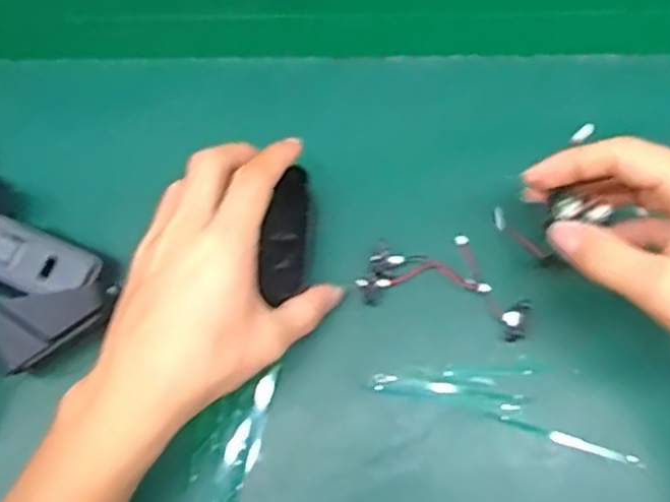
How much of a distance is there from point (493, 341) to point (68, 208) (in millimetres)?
265

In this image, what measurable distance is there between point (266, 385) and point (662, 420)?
21.3cm

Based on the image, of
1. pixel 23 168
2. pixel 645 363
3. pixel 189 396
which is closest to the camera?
pixel 189 396

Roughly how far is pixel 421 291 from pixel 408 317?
17 mm

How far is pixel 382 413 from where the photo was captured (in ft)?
1.31

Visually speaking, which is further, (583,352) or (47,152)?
(47,152)

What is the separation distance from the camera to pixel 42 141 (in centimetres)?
46.0

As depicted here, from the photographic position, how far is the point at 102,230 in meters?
0.45

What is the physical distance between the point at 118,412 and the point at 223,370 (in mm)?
47

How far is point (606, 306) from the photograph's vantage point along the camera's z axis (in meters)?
0.40

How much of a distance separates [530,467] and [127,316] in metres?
0.22

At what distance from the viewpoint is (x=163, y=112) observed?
46.2 cm

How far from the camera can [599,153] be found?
33.1cm

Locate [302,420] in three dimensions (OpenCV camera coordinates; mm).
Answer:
(-17, 92, 402)

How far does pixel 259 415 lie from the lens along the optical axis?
1.316 feet

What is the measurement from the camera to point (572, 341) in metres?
0.40

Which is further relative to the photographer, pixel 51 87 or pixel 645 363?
pixel 51 87

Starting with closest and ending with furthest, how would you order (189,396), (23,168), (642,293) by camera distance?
1. (642,293)
2. (189,396)
3. (23,168)

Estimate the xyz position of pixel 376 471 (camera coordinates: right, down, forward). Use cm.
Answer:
(2.2, 11.7, 39.2)

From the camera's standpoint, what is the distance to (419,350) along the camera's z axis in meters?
0.41

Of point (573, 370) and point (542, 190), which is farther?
point (573, 370)

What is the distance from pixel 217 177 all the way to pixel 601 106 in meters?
0.23

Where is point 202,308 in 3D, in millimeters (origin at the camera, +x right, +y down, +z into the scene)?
(-59, 26, 336)
